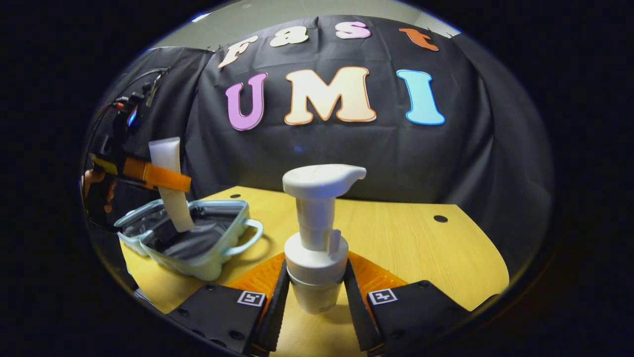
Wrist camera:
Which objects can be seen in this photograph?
The photograph shows a white pump bottle, an open pale-blue case, a white tube, gripper jaws, a table and colourful letters on a dark curtain.

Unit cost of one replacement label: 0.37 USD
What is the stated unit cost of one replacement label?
0.37 USD

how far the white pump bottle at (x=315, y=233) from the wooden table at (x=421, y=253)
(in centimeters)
About 36.8 centimetres

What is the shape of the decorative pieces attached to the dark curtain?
They are shaped like letters of the alphabet.

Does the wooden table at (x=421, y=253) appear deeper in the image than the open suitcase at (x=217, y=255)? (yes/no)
Yes

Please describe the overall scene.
A fisheye view shows a gripper around a white pump bottle above a light wooden table. To the left, another gripper with orange parts holds a white tube over an open pale-blue case. Colourful letters decorate a dark curtain in the background.

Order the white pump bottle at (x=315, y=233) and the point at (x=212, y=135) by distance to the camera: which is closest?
The white pump bottle at (x=315, y=233)

